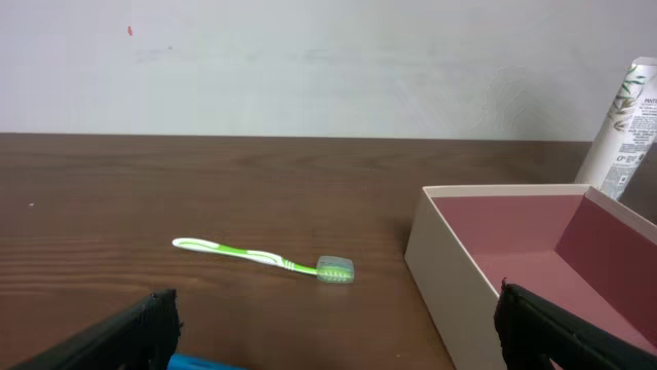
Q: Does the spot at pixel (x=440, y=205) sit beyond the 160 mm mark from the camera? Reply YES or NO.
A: YES
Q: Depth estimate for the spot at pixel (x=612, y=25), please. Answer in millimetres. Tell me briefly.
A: Roughly 578 mm from the viewpoint.
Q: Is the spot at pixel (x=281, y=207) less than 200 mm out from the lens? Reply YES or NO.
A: NO
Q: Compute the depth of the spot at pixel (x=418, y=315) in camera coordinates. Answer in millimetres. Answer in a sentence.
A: It's roughly 300 mm from the lens.
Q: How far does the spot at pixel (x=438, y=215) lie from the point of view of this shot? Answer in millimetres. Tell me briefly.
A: Looks like 272 mm.
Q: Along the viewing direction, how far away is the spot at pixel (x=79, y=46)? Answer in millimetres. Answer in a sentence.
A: I'd estimate 496 mm.
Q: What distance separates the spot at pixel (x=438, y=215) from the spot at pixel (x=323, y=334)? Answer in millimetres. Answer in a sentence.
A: They're about 137 mm apart.
